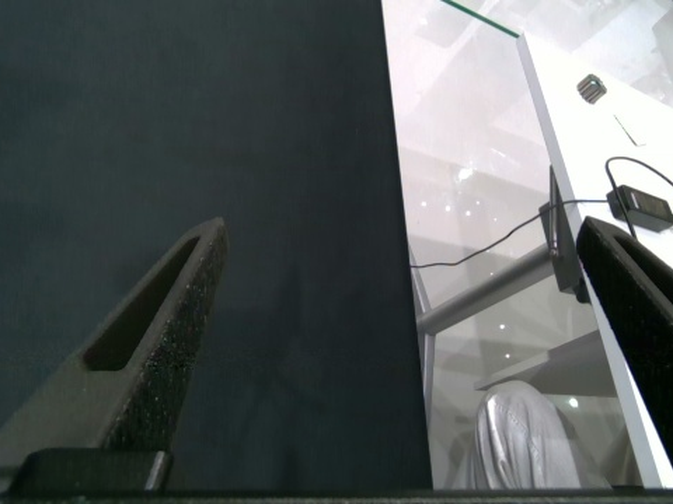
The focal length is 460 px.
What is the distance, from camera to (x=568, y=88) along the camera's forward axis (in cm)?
82.4

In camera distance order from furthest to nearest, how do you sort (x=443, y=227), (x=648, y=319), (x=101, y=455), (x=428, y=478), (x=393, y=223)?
(x=443, y=227) > (x=393, y=223) > (x=428, y=478) > (x=648, y=319) > (x=101, y=455)

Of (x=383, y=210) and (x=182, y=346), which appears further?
(x=383, y=210)

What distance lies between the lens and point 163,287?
97mm

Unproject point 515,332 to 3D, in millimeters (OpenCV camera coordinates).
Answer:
(629, 283, 1566)

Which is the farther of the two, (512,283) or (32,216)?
(512,283)

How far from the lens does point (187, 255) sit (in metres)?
0.107

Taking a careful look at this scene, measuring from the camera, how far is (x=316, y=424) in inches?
14.44

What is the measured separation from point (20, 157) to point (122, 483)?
384mm

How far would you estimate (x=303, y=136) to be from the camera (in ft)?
1.614

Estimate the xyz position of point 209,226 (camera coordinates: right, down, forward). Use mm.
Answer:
(-32, -7, 119)

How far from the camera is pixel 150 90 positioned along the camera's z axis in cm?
43.8

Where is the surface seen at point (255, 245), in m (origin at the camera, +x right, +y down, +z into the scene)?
(-0.072, -0.006, 0.414)

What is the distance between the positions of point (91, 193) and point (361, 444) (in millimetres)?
298

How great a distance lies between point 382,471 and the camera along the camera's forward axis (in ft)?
1.219

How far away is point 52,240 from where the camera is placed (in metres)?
0.347

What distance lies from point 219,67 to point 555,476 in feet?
2.610

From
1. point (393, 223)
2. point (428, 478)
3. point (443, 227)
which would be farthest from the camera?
point (443, 227)

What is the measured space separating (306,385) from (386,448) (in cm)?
8.7

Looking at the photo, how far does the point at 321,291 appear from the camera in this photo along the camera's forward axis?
0.420 meters

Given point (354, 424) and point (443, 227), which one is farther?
point (443, 227)

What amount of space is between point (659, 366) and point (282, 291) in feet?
1.108
